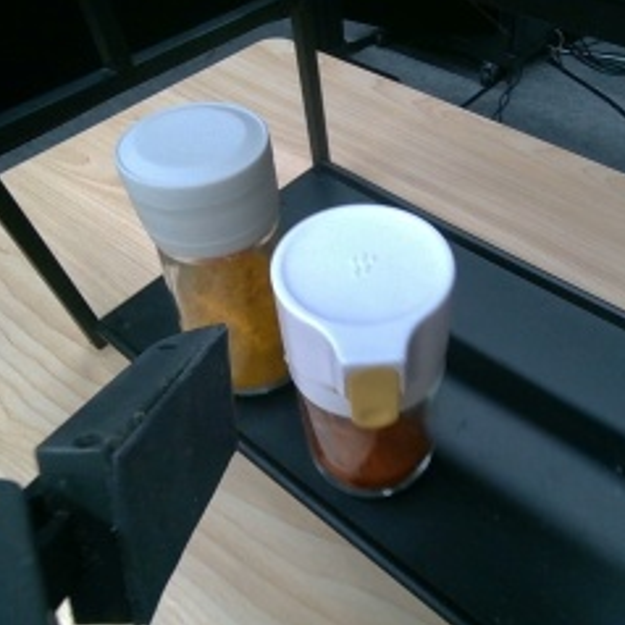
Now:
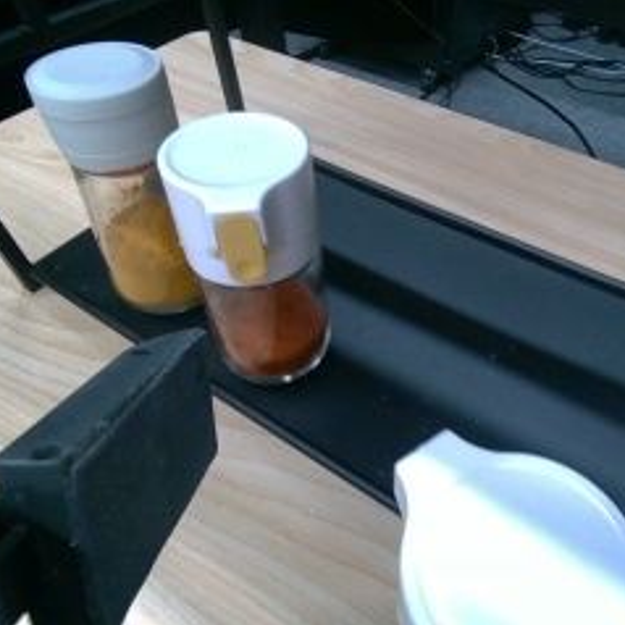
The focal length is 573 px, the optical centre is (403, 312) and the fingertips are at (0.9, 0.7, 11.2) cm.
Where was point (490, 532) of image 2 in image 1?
out of view
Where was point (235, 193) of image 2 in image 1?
[371, 333]
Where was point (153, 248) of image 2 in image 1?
[238, 324]
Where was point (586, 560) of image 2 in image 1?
out of view
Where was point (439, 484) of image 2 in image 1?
out of view
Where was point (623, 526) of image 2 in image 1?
out of view
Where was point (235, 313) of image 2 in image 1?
[342, 437]
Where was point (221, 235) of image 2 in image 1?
[352, 386]
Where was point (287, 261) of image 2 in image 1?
[414, 392]
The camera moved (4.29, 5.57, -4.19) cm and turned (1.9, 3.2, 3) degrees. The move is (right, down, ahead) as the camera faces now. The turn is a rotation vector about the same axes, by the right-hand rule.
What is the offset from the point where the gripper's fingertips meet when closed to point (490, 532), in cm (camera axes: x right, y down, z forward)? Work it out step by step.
Match in image 1: out of view, so can't triangulate
Depth ~ 14.1 cm
Right of the camera = (x - centre x) * depth / focal length = (490 - 403) * 14.1 / 573 = 2.1 cm
Down from the camera = (y - centre y) * depth / focal length = (532 - 312) * 14.1 / 573 = 5.4 cm
Offset = (right, down, depth) - fingertips = (2.1, 5.4, 14.1) - (0.9, 0.7, 11.2) = (1.2, 4.7, 2.9) cm
Is that point where the fingertips would close? no
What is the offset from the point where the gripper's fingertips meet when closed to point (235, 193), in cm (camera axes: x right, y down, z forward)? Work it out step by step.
Match in image 1: (371, 333)
Lens distortion: small
Corrected for the turn = (371, 333) rotated by (-1.9, -3.2, -3) degrees = (340, 355)
Shift in y = 355 - 193 = 162 px
Pixels from centre = 355 - 312 = 43 px
Depth = (focal length * move down - pixels from centre * move ahead) / shift = (573 * 5.57 - 43 * (-4.19)) / 162 = (3191.61 - (-180.17)) / 162 = 3371.78 / 162 = 20.8 cm
Right of the camera = (x - centre x) * depth / focal length = (235 - 403) * 20.8 / 573 = -6.1 cm
Down from the camera = (y - centre y) * depth / focal length = (193 - 312) * 20.8 / 573 = -4.3 cm
Offset = (right, down, depth) - fingertips = (-6.1, -4.3, 20.8) - (0.9, 0.7, 11.2) = (-7.0, -5.0, 9.6) cm
Is that point where the fingertips would close? no
